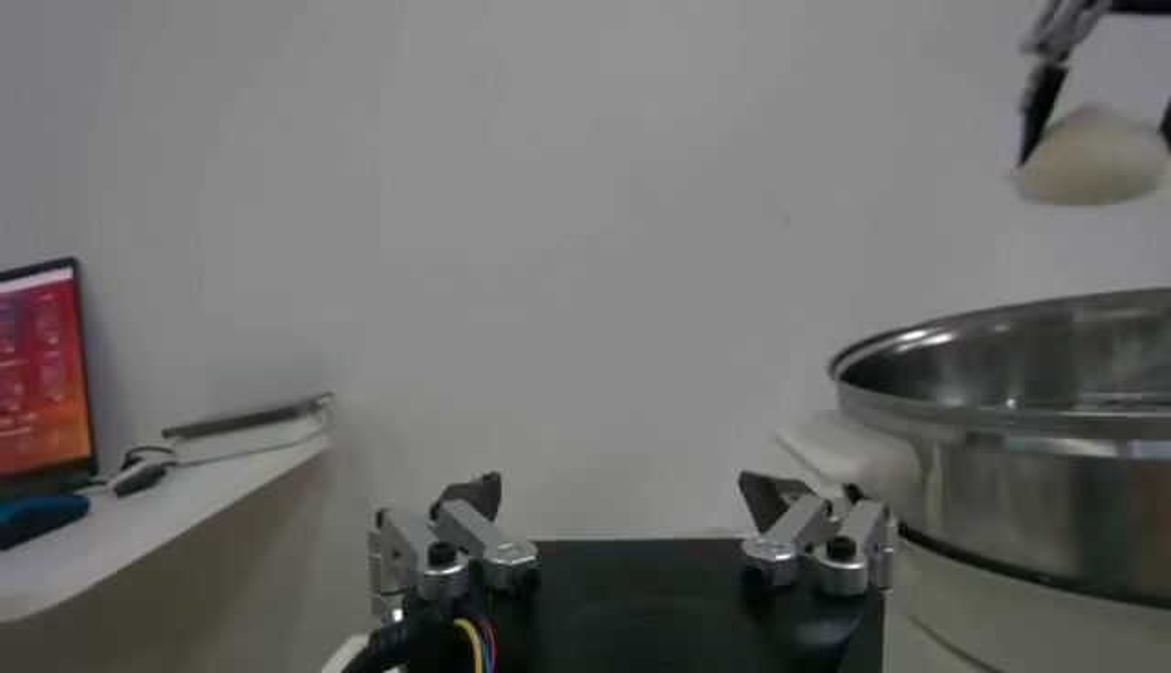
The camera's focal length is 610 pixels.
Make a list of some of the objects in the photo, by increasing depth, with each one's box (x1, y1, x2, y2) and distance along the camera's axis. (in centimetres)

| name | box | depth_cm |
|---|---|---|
| stainless steel pot | [829, 289, 1171, 607] | 23.1 |
| flat grey device | [161, 393, 333, 439] | 61.8 |

